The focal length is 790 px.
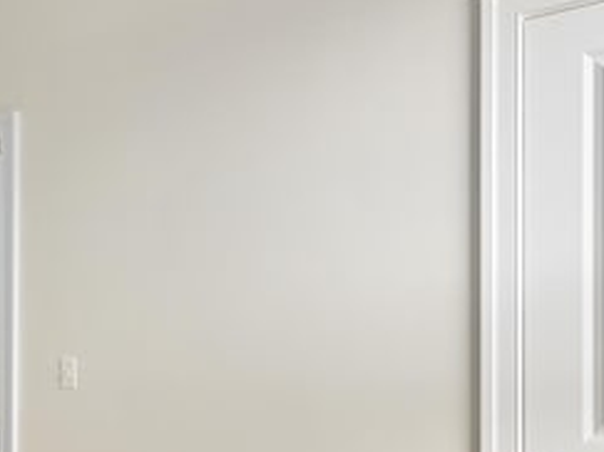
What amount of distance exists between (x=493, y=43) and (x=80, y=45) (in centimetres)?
149

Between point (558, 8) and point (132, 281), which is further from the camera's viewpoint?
point (132, 281)

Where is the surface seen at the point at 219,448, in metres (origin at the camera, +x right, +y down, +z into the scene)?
(-0.26, 0.72, 2.47)

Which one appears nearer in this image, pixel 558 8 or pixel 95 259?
pixel 558 8

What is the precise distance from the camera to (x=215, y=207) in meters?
2.60

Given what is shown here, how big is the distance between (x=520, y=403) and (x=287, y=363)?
0.67m

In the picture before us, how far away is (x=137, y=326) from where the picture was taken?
2.69 m

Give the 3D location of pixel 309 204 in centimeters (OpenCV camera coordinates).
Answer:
(1, -5, 244)

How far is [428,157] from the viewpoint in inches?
90.2

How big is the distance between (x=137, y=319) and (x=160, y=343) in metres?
0.13

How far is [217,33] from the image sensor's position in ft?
8.76

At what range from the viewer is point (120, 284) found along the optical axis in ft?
9.00

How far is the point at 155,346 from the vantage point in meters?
2.64

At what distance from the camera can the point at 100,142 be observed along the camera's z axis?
2.84m

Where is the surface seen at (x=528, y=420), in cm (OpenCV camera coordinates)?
(56, 50, 208)

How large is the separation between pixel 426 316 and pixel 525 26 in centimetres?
78

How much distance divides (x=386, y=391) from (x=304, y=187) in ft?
2.14

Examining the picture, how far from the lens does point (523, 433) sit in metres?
2.08

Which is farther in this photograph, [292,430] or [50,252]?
[50,252]

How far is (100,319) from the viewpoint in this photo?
9.09 ft

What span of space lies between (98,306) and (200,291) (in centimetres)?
45
